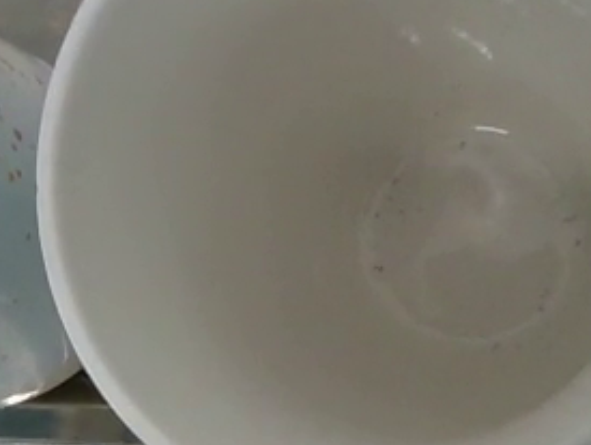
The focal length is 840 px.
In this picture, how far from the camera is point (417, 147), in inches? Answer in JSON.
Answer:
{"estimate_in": 7.7}
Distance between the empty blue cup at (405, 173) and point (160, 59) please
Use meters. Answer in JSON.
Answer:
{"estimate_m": 0.094}
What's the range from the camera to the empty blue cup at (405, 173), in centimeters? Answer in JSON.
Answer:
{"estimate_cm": 20.1}
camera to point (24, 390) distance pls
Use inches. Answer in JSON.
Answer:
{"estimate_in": 7.8}
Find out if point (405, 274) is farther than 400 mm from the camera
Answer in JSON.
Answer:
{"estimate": false}
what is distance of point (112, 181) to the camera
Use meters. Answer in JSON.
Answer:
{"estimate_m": 0.115}
